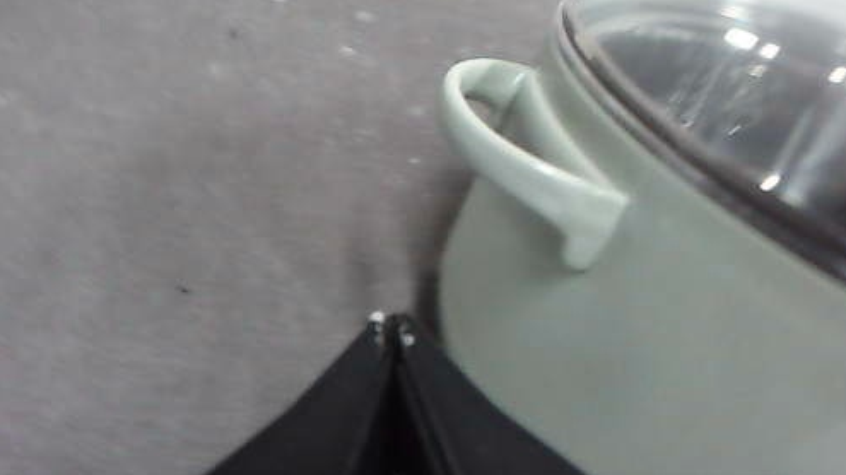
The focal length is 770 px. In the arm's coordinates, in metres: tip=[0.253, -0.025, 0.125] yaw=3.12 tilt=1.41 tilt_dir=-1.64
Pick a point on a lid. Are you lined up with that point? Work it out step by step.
Lid: at (756, 106)
Where the gripper would land if lowered straight down: below the picture
Error right in the picture ≈ 0.163 m
Error up in the picture ≈ 0.205 m
Picture right, in the arm's axes = (cos(yaw), sin(yaw)) = (cos(3.12), sin(3.12)) = (-1.000, 0.022)
Picture up, in the arm's axes = (-sin(yaw), cos(yaw)) = (-0.022, -1.000)
Move = error right * picture right + error up * picture up = 0.163 * (-1.000, 0.022) + 0.205 * (-0.022, -1.000) = (-0.168, -0.201) m
New position = tip + move = (0.253, -0.025) + (-0.168, -0.201) = (0.085, -0.226) m
Distance to move = sqrt((-0.168)^2 + (-0.201)^2) = 0.262 m
Lined up (within 0.02 m)? 0.262 >= 0.02, so no
